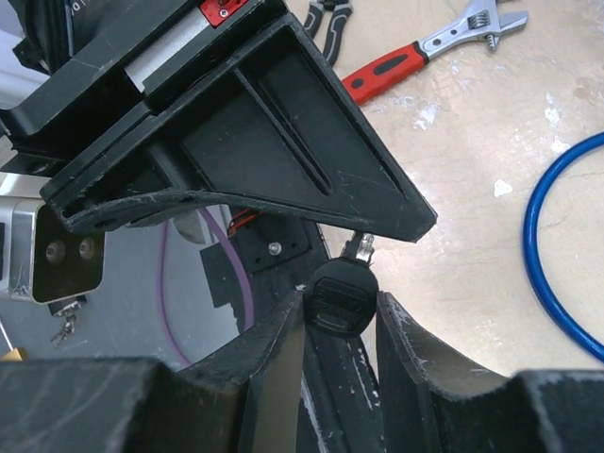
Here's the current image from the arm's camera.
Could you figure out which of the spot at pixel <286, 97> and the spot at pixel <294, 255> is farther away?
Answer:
the spot at pixel <294, 255>
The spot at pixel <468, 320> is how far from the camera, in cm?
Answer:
35.4 cm
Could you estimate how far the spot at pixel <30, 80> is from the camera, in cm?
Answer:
35.2 cm
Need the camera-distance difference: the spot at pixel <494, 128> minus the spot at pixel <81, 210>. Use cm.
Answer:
25.1 cm
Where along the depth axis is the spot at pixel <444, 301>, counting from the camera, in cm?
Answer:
36.6 cm
